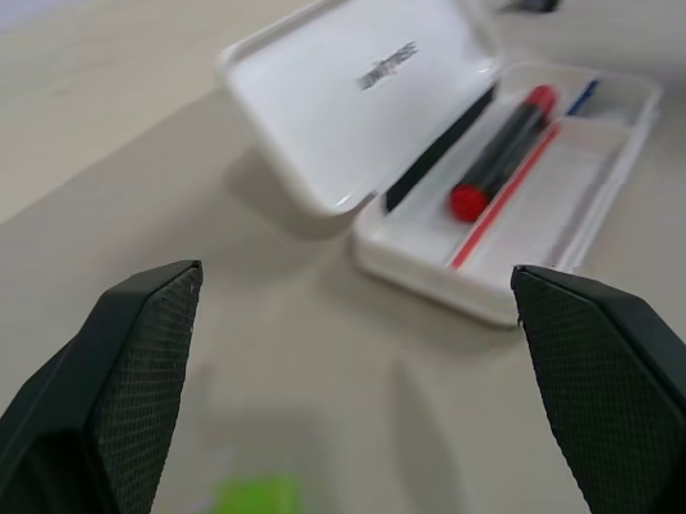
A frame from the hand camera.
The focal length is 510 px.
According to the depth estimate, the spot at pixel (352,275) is two hundred thirty-one millimetres from the camera.
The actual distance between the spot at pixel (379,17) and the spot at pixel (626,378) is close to two hundred fifty-four millimetres.
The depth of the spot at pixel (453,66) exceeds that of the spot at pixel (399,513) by one hundred fifty-two millimetres.
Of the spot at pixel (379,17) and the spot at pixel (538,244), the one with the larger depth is the spot at pixel (379,17).
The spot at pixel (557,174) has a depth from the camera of two hundred sixty-nine millimetres.
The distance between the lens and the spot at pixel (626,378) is sixty-nine millimetres.
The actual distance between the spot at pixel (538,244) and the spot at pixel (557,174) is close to sixty millimetres.
